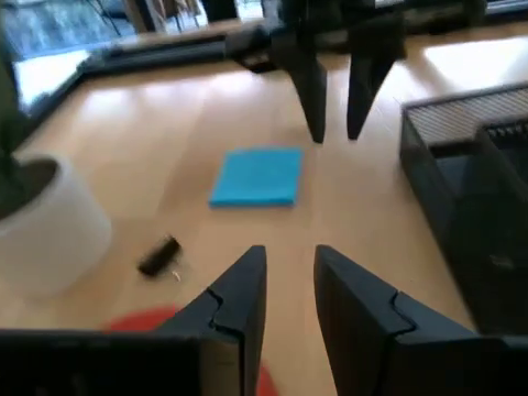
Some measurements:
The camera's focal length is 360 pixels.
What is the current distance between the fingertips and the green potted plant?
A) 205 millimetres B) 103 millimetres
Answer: A)
